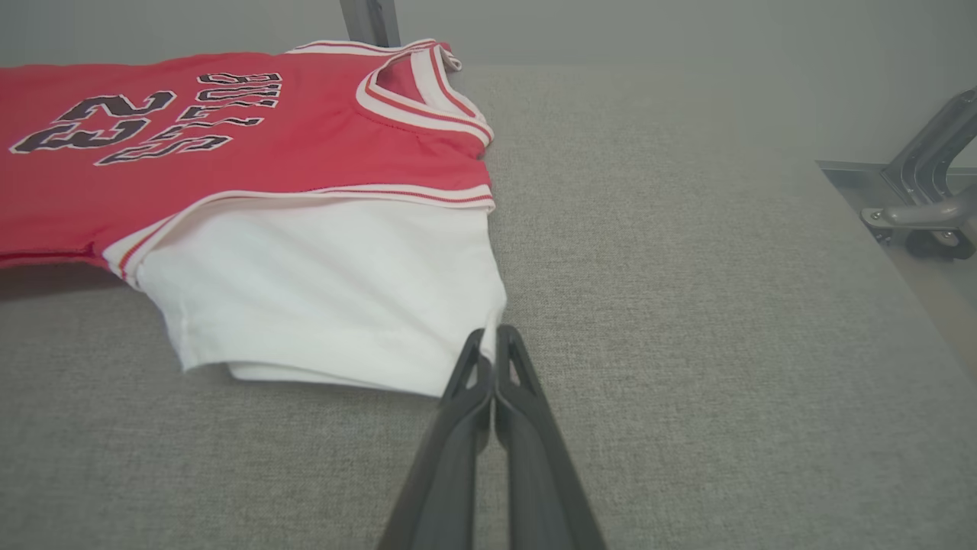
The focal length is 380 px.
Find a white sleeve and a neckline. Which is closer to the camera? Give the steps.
White sleeve: at (344, 298), depth ~ 13.2 cm
Neckline: at (428, 85), depth ~ 23.9 cm
Depths: 13.2 < 23.9
Closer to the camera: white sleeve
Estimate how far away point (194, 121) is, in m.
0.20
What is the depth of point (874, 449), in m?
0.14
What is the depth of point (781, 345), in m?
0.16
